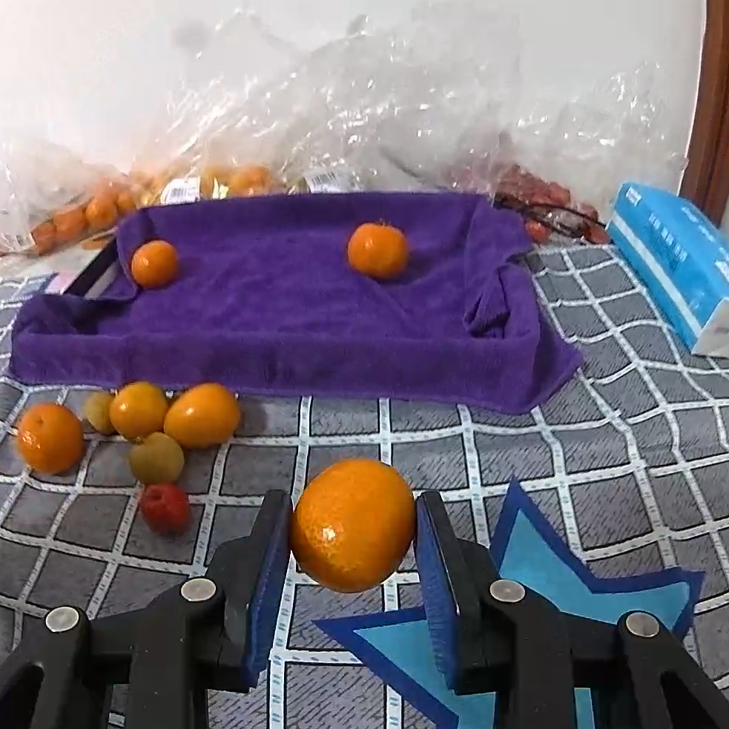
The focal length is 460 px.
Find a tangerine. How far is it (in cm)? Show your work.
Pixel: (354, 514)
Opposite edges: (300, 497), (406, 550)
Apparent size = sqrt((406 - 300)^2 + (550 - 497)^2) = 119 px
Physical size ≈ 2.9 cm
Depth = focal length * physical size / apparent size = 460 * 2.9 / 119 = 11.2 cm
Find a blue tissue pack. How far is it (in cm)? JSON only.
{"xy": [713, 297], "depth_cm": 22.5}
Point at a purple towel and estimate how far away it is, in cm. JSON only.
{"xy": [268, 307], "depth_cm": 31.0}
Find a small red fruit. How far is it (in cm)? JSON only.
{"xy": [165, 507], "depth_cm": 19.0}
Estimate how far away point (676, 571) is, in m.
0.16
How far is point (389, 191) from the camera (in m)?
0.40
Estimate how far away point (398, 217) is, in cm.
36.8
